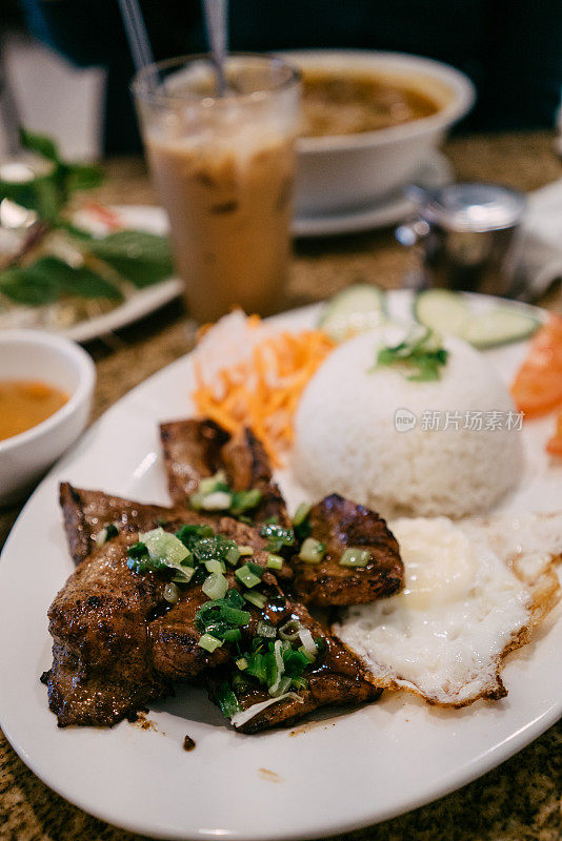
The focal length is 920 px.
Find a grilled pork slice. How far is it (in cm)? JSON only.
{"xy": [134, 627], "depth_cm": 32.7}
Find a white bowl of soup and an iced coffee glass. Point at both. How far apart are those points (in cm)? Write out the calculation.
White bowl of soup: pixel (368, 123), depth: about 62.6 cm
Iced coffee glass: pixel (223, 176), depth: about 47.4 cm
Offset in the image plane: about 11.8 cm
Depth offset = 62.6 - 47.4 = 15.2 cm
Straight-line distance = sqrt(offset in the image plane^2 + depth offset^2) = sqrt(11.8^2 + 15.2^2) = 19.2 cm
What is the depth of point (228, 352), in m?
0.476
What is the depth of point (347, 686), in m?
0.326
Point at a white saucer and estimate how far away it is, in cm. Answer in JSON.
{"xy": [376, 210], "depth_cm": 62.3}
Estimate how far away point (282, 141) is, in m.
0.483
